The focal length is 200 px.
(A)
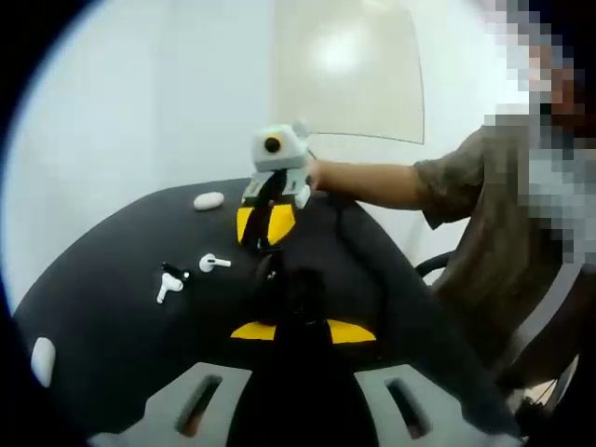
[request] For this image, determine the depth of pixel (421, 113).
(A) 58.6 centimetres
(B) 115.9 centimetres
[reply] (A)
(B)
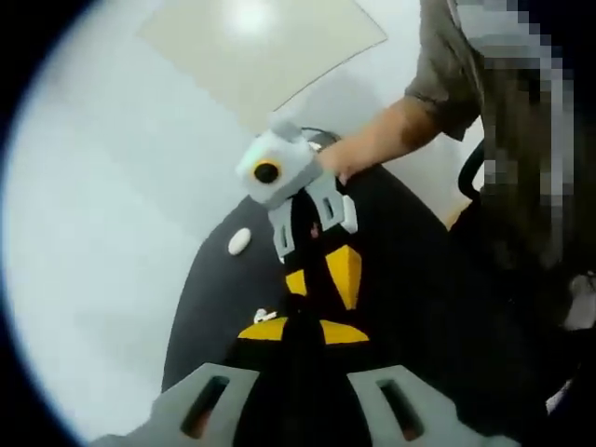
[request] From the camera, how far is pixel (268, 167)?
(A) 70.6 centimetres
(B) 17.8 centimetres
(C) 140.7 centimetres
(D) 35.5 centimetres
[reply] (B)
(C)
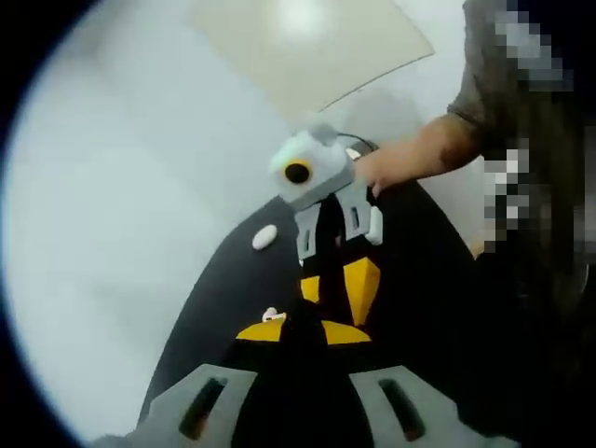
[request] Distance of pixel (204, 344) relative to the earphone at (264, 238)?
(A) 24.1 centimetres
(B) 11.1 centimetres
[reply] (A)
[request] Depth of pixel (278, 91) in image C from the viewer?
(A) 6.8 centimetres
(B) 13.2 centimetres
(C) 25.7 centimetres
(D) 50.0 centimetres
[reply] (D)
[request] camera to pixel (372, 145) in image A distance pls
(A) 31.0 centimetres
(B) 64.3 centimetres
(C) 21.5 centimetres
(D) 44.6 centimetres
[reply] (B)
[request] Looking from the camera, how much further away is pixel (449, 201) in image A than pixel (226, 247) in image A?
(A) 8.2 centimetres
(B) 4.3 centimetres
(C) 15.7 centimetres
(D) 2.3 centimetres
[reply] (B)
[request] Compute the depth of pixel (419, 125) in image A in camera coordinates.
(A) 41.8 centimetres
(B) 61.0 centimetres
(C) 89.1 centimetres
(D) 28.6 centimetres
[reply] (B)
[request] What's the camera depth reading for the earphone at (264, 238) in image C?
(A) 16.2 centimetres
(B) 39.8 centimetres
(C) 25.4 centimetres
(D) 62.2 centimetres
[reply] (B)
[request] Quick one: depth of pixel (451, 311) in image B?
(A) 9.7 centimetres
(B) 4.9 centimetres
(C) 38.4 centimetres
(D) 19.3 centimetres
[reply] (A)
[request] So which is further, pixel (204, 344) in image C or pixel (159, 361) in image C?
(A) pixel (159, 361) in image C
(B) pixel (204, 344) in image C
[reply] (A)
